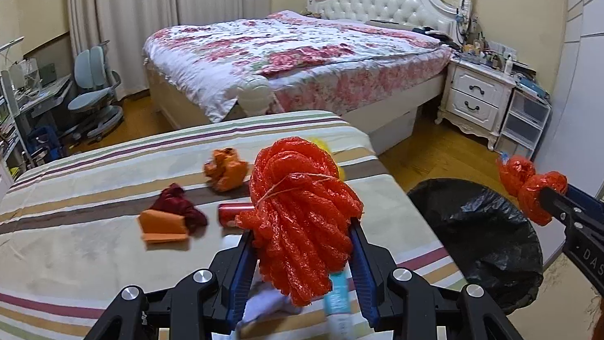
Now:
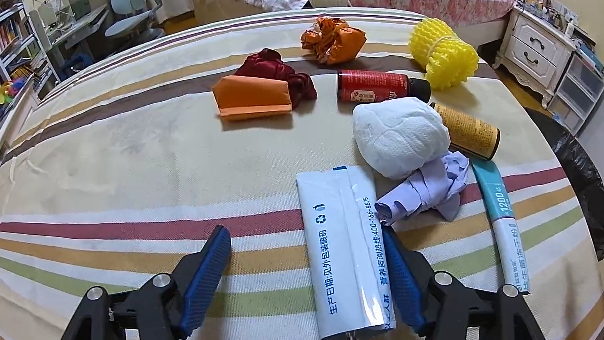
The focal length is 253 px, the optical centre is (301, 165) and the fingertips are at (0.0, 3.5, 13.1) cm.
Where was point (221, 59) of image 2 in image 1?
[149, 182]
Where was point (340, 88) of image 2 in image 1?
[220, 219]
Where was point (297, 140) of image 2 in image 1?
[190, 260]
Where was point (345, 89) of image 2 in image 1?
[223, 219]
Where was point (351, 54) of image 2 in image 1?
[238, 182]
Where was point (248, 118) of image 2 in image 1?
[161, 242]
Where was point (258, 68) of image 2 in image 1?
[167, 202]
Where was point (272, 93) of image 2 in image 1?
[174, 225]
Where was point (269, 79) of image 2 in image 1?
[172, 214]
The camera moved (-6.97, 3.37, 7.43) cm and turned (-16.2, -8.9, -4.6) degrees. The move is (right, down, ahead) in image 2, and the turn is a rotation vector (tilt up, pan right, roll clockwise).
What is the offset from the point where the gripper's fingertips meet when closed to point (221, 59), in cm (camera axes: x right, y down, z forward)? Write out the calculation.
Match in image 1: (149, 182)
Lens distortion: too large to triangulate
Depth by eye ≈ 23.9 cm
Right of the camera ≈ -8.4 cm
Down from the camera ≈ -11.2 cm
Offset = (right, down, depth) - fingertips = (-8.4, -11.2, 23.9) - (0.0, 3.5, 13.1) = (-8.4, -14.7, 10.8) cm
Between the fingers? no
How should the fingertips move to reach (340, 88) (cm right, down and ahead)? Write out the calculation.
Match in image 1: (220, 219)
Lens distortion: too large to triangulate
Depth by eye ≈ 16.9 cm
Right of the camera ≈ 2.7 cm
Down from the camera ≈ -5.3 cm
Offset = (right, down, depth) - fingertips = (2.7, -5.3, 16.9) - (0.0, 3.5, 13.1) = (2.7, -8.8, 3.8) cm
Between the fingers? no
